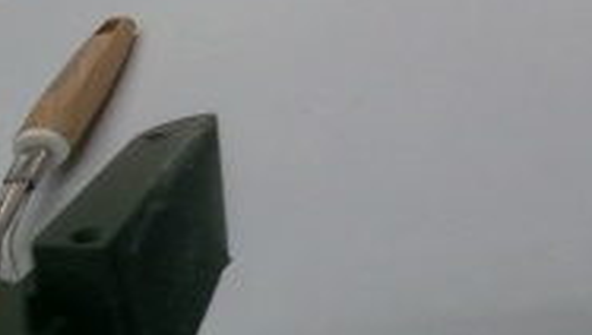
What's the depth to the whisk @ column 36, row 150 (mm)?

The camera is 266 mm from the whisk @ column 36, row 150.

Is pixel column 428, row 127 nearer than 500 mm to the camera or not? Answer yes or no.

yes

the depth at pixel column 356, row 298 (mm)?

About 177 mm from the camera.

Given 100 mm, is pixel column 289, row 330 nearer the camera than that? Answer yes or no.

no

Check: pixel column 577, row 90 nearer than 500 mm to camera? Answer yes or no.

yes

